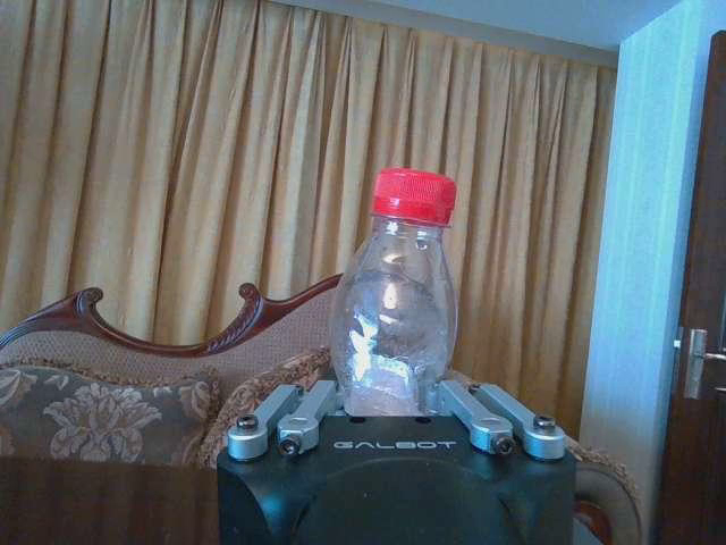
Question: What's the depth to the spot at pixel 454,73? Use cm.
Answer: Approx. 237.5 centimeters.

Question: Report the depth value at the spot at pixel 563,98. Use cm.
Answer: Approx. 247.6 centimeters.

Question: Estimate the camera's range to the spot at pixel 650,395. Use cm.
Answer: Approx. 164.8 centimeters.

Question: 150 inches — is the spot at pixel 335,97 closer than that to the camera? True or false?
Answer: True.

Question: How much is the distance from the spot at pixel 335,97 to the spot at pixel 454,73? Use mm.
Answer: Approx. 663 millimeters.

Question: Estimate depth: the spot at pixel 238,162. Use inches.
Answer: Approx. 86.7 inches.

